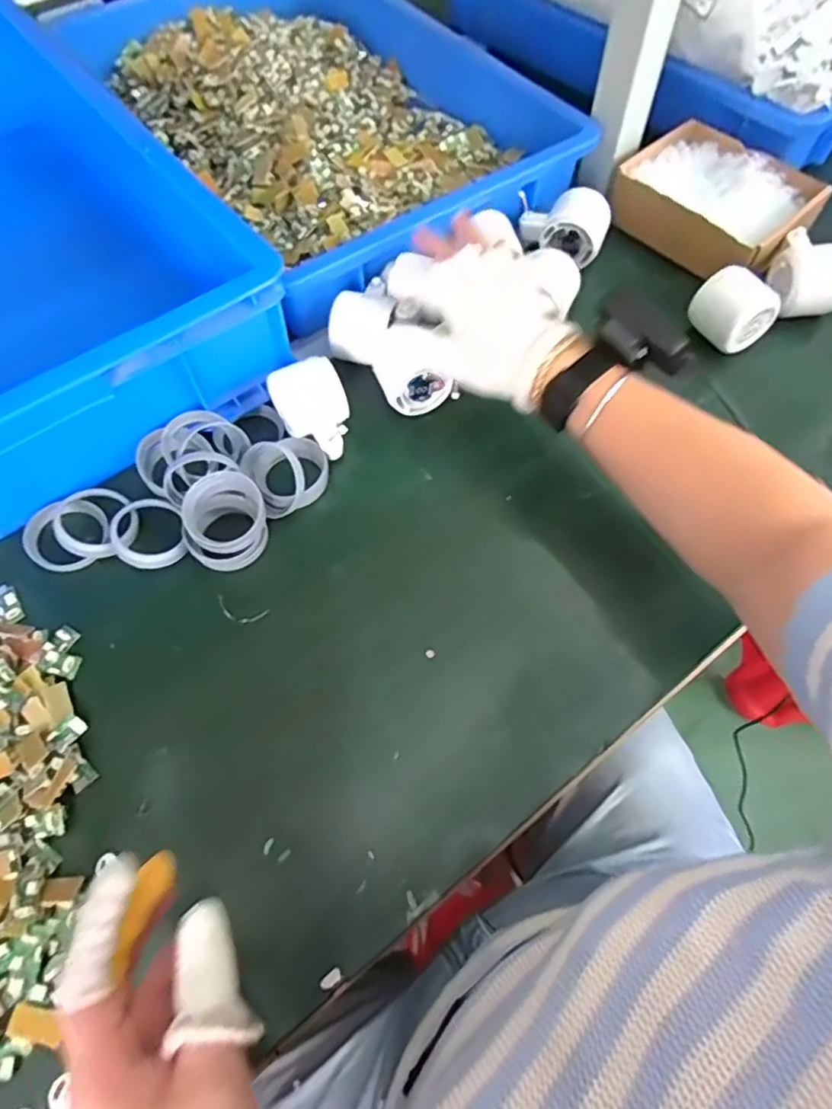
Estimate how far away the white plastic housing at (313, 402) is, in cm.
50.9
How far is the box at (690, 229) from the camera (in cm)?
60.8
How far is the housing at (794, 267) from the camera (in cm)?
54.9
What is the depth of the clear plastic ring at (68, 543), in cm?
46.6
